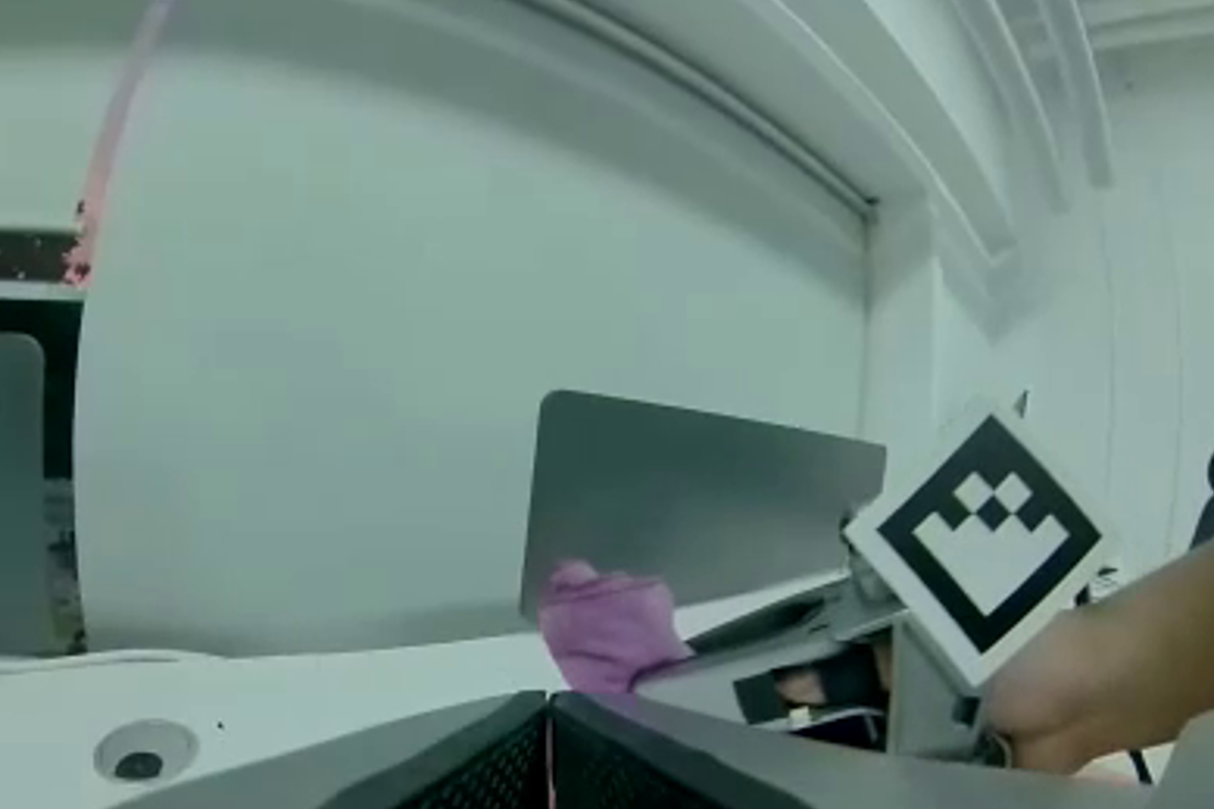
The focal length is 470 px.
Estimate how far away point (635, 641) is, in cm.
20.9
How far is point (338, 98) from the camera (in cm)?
52.5
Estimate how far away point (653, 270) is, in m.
0.815
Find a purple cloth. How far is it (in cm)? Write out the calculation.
Pixel: (610, 626)
Endpoints: (549, 648), (666, 590)
Size in the image = √((666 - 549)² + (648 - 590)²) = 131 px
True size ≈ 6.3 cm
Depth = focal length · true size / size in the image = 470 · 6.3 / 131 = 22.6 cm
